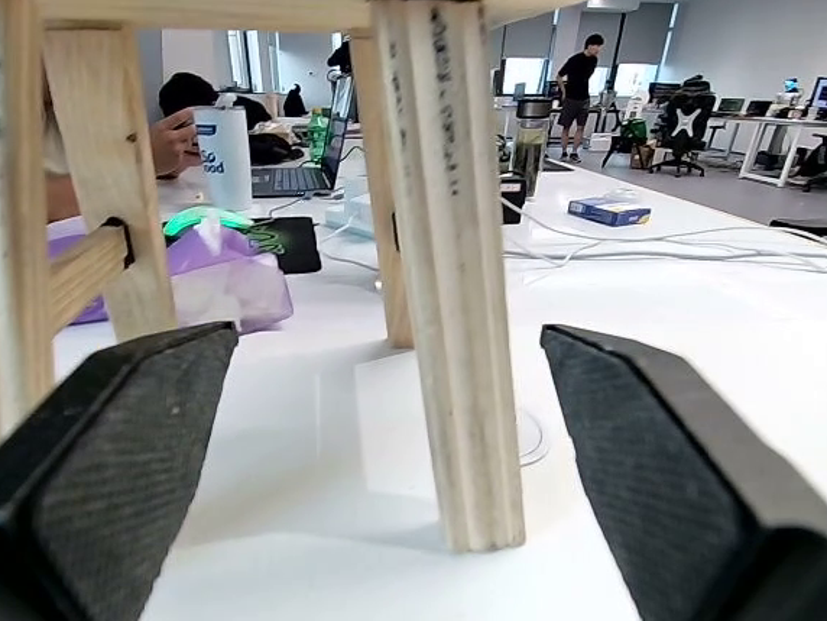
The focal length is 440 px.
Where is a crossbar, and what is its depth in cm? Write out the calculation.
Position in the image: (86, 274)
Endpoints: (63, 255), (99, 297)
Span in pixels = sqrt((99 - 63)^2 + (297 - 255)^2) = 55 px
Real span ≈ 2.7 cm
Distance = focal length * real span / span in pixels = 440 * 2.7 / 55 = 21.6 cm
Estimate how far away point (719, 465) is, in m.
0.051
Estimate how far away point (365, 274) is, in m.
0.512
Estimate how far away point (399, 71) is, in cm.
13.6
